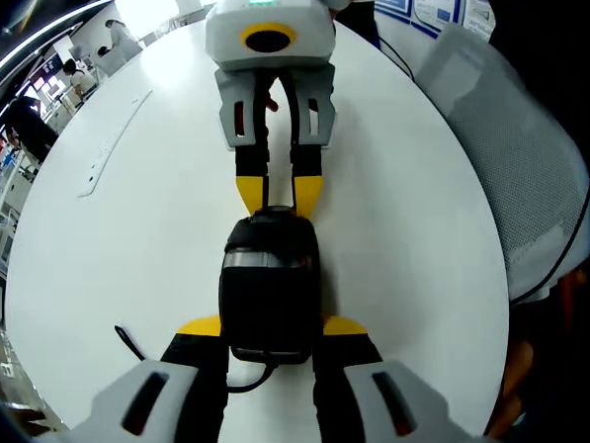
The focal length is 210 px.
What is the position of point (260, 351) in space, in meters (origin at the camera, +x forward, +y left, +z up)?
(0.077, 0.014, -0.056)

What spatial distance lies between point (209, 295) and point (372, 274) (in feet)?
0.44

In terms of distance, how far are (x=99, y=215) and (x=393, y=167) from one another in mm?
372

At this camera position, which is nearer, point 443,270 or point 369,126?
point 443,270

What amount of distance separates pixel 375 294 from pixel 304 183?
10.3 centimetres

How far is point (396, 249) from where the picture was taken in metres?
0.17

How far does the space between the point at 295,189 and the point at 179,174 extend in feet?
0.47

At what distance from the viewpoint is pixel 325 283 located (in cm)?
15.6

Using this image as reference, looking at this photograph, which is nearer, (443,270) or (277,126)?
(443,270)

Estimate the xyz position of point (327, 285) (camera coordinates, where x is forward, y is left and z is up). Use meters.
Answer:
(0.155, -0.026, -0.049)

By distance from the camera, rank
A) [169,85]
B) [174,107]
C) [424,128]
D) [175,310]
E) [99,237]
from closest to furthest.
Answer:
[175,310] < [99,237] < [424,128] < [174,107] < [169,85]

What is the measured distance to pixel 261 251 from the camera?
0.264 ft

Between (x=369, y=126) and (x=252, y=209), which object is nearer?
(x=252, y=209)

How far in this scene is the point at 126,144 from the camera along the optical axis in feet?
0.80

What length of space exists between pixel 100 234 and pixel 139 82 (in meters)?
0.53

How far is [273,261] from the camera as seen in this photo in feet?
0.26

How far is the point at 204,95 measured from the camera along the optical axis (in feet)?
0.93

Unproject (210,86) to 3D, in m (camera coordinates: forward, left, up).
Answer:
(0.296, 0.148, 0.245)

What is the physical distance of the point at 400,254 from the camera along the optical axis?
0.537 ft

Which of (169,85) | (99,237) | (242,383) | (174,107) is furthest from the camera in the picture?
(169,85)

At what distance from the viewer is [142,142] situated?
0.785ft

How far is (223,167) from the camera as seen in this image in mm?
206
